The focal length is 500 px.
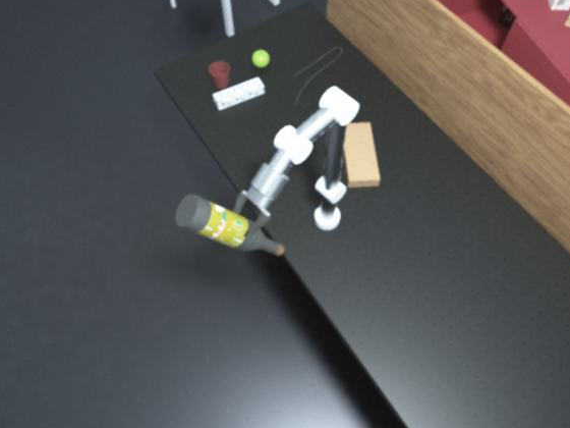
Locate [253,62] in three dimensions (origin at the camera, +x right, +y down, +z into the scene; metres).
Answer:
(-0.119, -0.579, 1.915)

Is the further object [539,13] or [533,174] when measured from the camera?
[539,13]

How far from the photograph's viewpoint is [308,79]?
1.903 m

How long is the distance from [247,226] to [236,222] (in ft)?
0.117

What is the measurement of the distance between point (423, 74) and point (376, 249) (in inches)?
29.95

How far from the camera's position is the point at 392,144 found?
1754mm

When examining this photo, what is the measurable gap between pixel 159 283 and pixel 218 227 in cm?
135.6

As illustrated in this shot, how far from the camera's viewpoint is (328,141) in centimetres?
123.0

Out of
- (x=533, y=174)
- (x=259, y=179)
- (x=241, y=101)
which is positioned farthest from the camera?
(x=241, y=101)

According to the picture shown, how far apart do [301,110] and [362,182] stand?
38.5 centimetres

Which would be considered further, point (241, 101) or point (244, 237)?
point (241, 101)

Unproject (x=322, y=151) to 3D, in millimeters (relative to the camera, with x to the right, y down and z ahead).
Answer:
(129, -217, 1742)

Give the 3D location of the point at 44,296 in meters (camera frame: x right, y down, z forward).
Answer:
(-1.125, 0.383, 2.328)

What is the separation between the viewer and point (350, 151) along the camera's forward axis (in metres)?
1.692

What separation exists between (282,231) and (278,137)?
50.4 centimetres

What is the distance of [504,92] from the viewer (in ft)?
5.255

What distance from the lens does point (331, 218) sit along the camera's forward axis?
156.1cm

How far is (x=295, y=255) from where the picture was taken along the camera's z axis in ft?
5.080

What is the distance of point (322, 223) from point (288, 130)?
0.489 meters

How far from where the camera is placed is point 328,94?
3.667 feet

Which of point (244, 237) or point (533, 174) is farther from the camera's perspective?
point (533, 174)

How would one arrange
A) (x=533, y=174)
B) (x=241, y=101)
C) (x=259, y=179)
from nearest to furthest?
(x=259, y=179) → (x=533, y=174) → (x=241, y=101)

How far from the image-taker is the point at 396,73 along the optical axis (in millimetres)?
2046
